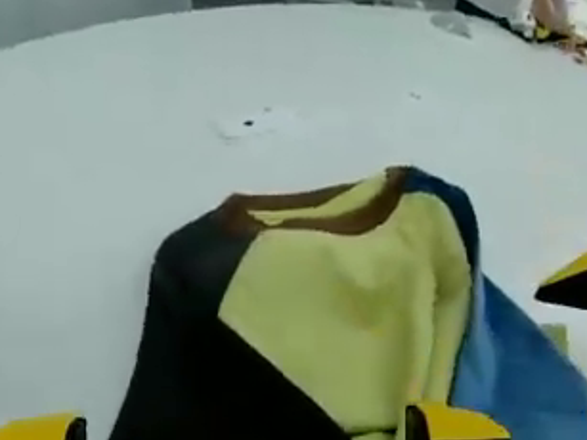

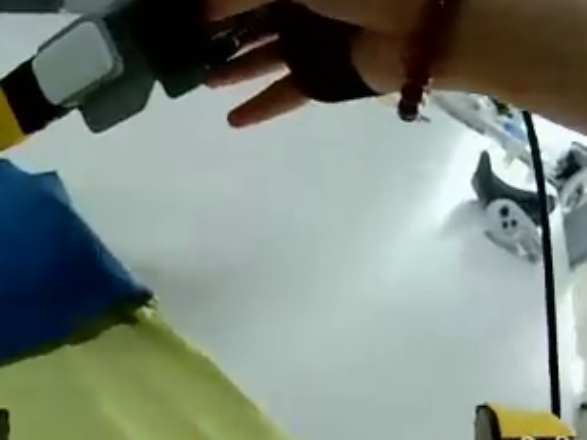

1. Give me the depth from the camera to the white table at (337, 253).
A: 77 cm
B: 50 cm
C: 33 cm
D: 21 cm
C
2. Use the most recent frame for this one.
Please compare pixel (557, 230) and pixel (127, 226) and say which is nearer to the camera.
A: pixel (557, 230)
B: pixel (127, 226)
B
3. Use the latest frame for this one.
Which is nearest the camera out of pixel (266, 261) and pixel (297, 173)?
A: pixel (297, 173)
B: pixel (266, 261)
B
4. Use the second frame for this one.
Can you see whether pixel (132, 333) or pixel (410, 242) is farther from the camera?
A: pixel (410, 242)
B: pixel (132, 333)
A
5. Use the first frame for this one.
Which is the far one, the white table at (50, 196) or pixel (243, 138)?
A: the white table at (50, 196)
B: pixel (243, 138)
B
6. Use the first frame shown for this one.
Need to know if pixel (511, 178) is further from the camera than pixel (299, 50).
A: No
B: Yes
A
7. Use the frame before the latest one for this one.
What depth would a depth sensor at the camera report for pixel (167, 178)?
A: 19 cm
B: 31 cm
B
